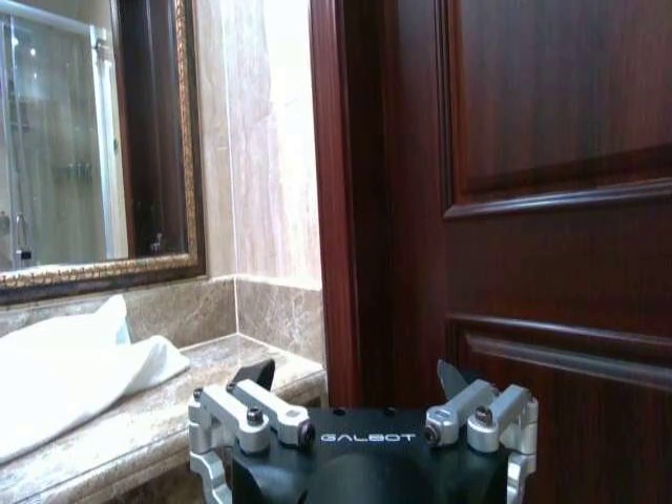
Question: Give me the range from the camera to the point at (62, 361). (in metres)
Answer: 0.565 m.

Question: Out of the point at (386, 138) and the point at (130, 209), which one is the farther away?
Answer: The point at (130, 209).

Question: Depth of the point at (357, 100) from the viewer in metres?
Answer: 0.619 m.

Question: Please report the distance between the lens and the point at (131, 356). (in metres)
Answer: 0.612 m.

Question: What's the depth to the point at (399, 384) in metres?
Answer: 0.675 m.

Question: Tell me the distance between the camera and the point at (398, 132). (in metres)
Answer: 0.648 m.

